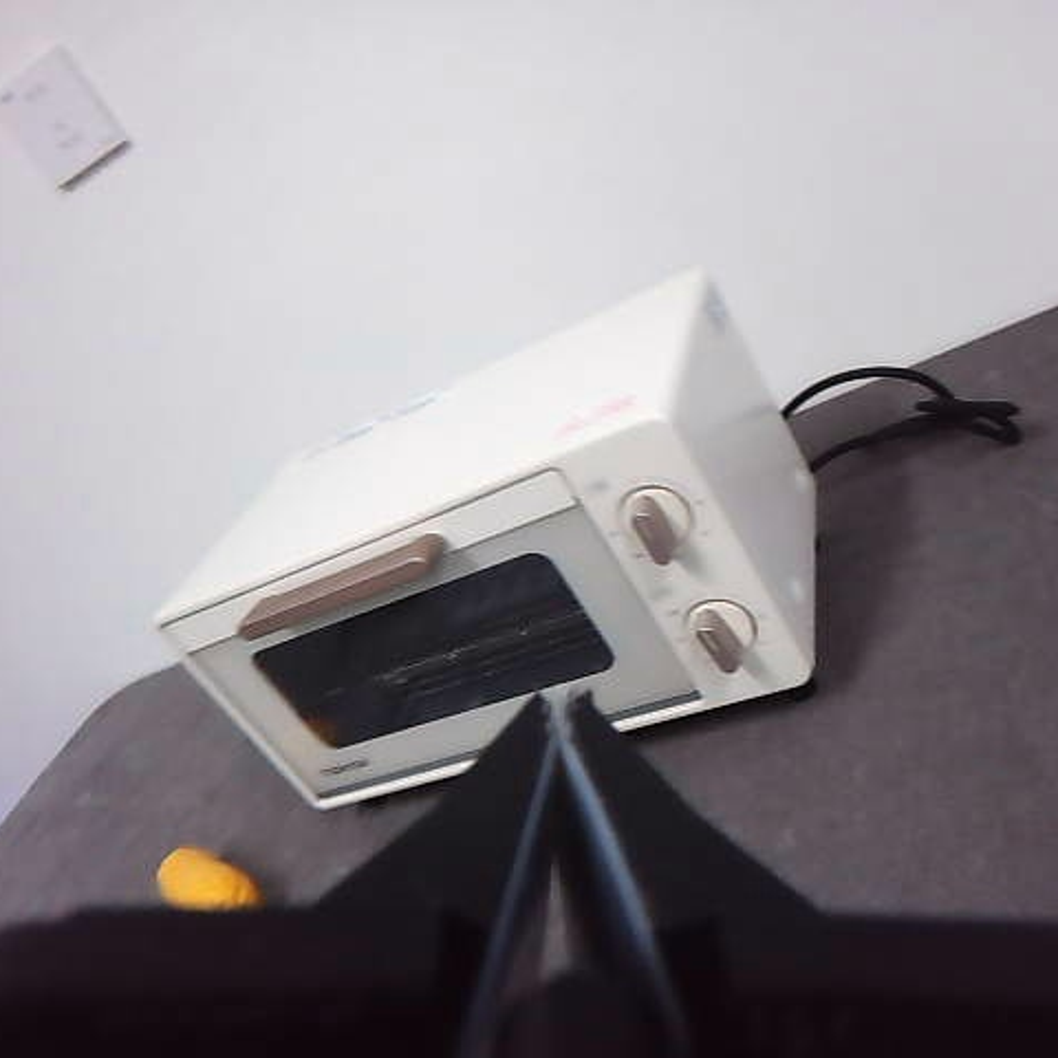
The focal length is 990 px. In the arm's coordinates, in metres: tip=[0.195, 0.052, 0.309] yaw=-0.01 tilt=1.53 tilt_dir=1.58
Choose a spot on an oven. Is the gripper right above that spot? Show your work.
Oven: pixel (508, 598)
Going straight down, the gripper lands: below the picture
Error right in the picture ≈ -0.108 m
Error up in the picture ≈ 0.380 m
Picture right, in the arm's axes = (cos(yaw), sin(yaw)) = (cos(-0.01), sin(-0.01)) = (1.000, -0.010)
Picture up, in the arm's axes = (-sin(yaw), cos(yaw)) = (0.010, 1.000)
Move = error right × picture right + error up × picture up = -0.108 × (1.000, -0.010) + 0.380 × (0.010, 1.000) = (-0.104, 0.381) m
Goal = tip + move = (0.195, 0.052) + (-0.104, 0.381) = (0.091, 0.433) m
Distance to move = √((-0.104)² + 0.381²) = 0.395 m
Lined up (within 0.02 m)? 0.395 ≥ 0.02, so no
